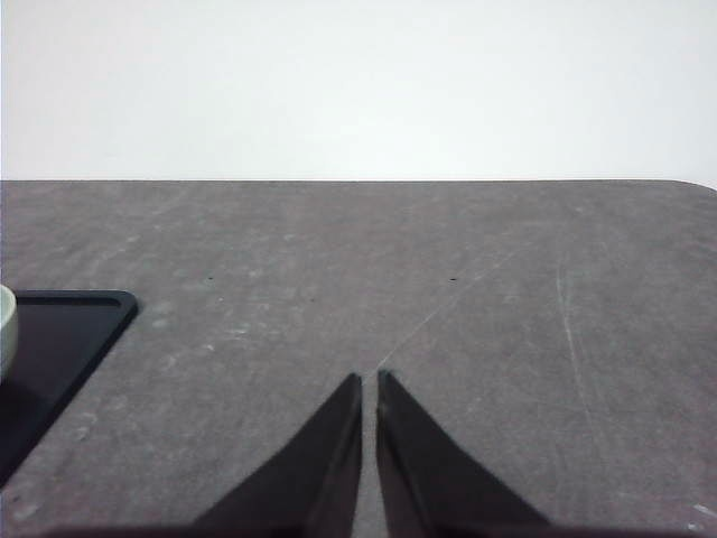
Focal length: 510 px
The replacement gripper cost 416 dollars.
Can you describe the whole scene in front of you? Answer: I'm looking across a mostly empty dark grey surface with faint light streaks, with a plain white background behind it. At the left edge there is part of a flat black tray with a pale, rounded object on it, cut off by the frame. The two dark fingers of my gripper reach in from the bottom.
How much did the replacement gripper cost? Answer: The replacement gripper cost 416 dollars.
need distance the bowl at <6, 332> to the tray at <62, 336> Answer: 3.5 inches
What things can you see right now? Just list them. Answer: I can see a grey surface, part of a black tray, a pale rounded object that looks like a bowl, a white background and my dark gripper fingers.
